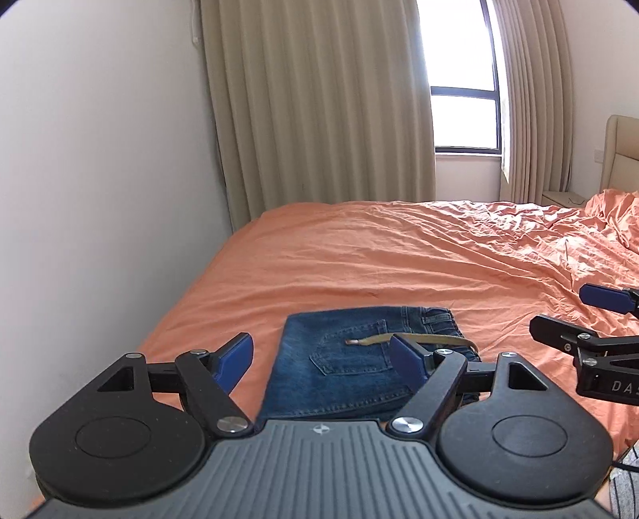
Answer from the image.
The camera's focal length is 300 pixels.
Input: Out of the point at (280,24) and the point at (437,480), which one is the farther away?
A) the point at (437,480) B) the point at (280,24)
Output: B
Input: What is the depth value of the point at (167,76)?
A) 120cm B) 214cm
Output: A
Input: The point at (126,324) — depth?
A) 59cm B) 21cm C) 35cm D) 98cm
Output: D
